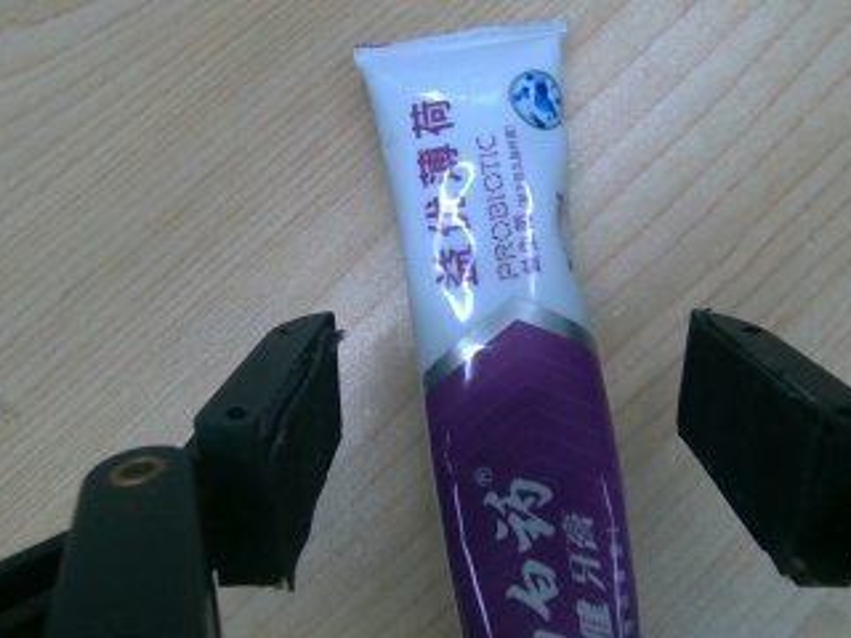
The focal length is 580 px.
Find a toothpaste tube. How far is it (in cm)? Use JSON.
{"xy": [464, 86], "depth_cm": 11.7}
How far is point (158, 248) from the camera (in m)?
0.136
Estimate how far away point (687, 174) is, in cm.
12.9
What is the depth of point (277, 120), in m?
0.136
